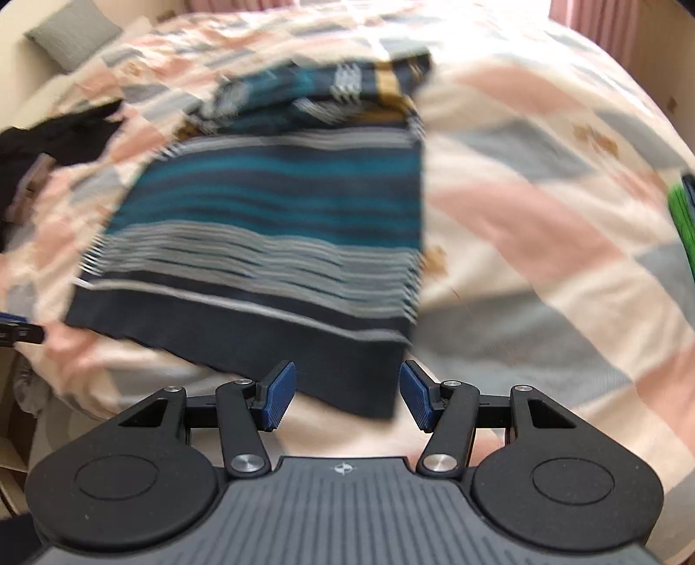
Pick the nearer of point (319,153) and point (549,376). That would be point (549,376).
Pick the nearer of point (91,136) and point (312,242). That would be point (312,242).
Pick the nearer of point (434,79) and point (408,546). That would be point (408,546).
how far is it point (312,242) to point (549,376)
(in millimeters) That's roughly 245 mm.
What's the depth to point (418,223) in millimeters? Roughly 301 mm.
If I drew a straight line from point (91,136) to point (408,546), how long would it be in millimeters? Somewhere around 975 mm.
